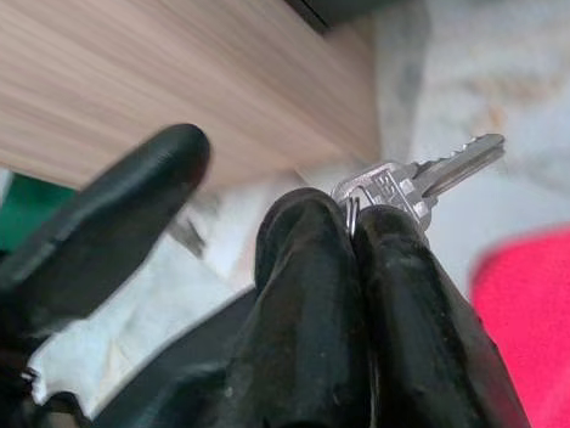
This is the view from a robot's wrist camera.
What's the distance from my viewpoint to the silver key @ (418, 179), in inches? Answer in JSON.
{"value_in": 4.8}

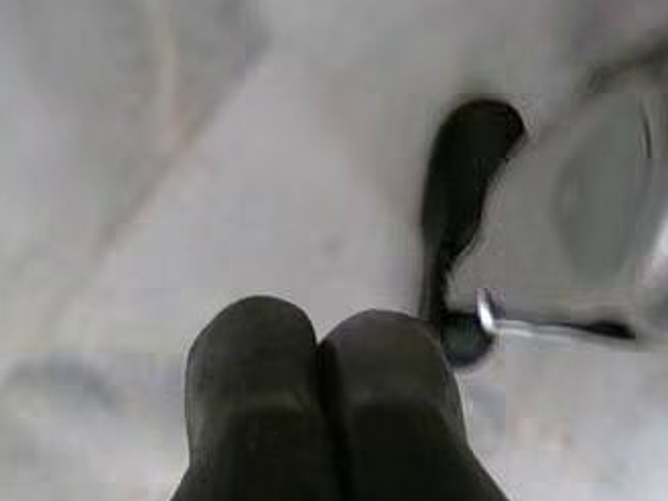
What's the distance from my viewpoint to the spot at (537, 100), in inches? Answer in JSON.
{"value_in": 24.6}

